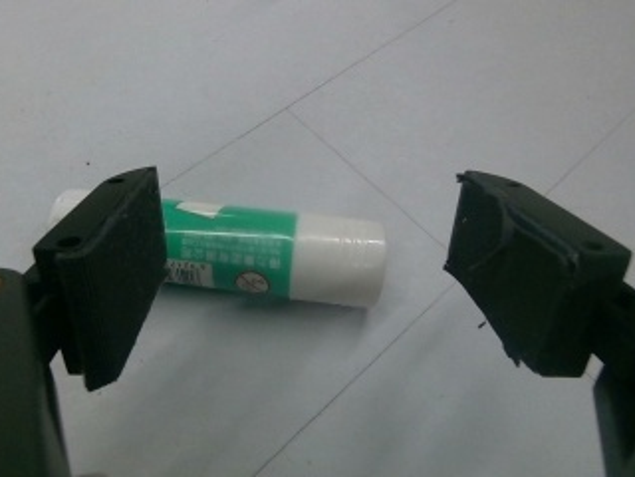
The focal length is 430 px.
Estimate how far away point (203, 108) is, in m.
0.175
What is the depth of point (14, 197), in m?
0.153
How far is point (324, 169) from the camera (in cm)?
16.2
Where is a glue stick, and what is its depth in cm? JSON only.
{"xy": [256, 257], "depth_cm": 11.9}
